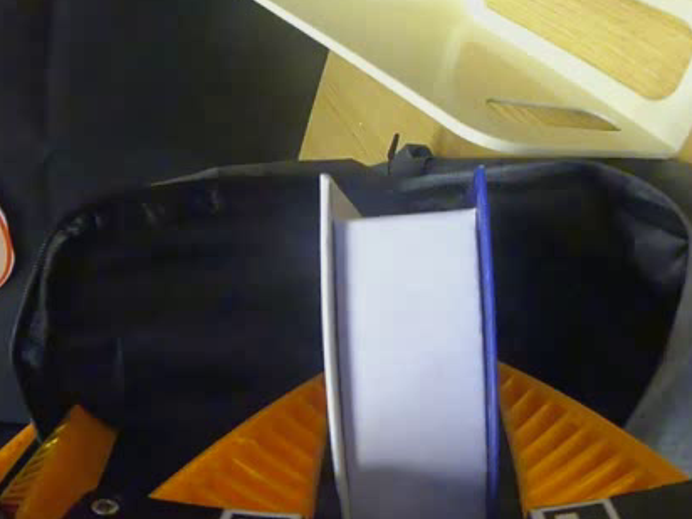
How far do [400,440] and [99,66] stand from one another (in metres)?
0.49

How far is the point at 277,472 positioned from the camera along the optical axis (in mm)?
105

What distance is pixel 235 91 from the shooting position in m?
0.56

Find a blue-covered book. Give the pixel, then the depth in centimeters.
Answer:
[412,439], 11.3 centimeters

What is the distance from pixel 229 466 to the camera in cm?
10.6

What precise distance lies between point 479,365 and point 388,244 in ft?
0.12

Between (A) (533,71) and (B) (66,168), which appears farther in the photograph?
(B) (66,168)

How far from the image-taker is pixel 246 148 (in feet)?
2.04

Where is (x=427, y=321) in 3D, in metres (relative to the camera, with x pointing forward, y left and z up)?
(0.117, -0.017, -0.016)

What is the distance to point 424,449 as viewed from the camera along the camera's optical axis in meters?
0.11

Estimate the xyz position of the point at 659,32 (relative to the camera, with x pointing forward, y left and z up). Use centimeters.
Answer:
(21.7, -15.9, 12.4)

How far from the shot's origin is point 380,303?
4.68 inches

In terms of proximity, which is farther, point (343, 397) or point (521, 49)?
point (521, 49)

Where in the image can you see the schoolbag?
(215, 283)

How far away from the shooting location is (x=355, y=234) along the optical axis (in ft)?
0.40

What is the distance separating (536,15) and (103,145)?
451mm

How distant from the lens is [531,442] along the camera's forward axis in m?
0.11

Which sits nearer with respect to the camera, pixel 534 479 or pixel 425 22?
pixel 534 479
